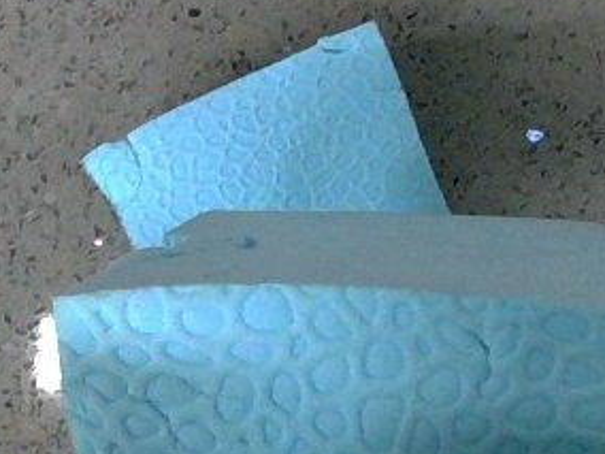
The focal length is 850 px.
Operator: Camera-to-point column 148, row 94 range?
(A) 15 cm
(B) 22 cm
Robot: B
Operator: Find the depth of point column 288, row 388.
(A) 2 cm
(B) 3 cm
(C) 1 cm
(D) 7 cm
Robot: D
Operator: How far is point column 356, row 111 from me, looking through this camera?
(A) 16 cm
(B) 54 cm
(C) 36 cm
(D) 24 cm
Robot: A
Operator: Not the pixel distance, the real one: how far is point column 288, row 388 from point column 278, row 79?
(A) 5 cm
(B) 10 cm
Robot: B
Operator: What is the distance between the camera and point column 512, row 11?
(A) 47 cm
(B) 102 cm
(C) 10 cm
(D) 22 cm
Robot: D
